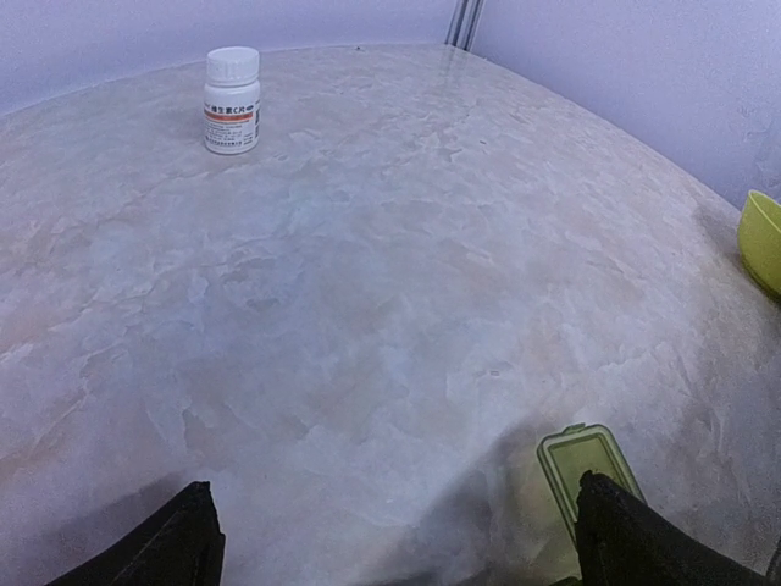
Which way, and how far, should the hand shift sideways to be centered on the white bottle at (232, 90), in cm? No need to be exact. Just about 9 centimeters left.
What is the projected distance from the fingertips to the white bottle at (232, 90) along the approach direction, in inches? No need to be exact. About 7 inches.
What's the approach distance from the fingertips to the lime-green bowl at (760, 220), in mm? Around 176 millimeters forward.
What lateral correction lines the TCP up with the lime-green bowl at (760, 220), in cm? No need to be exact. 28 centimeters right, more or less.
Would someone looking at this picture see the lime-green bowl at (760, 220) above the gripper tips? Yes.
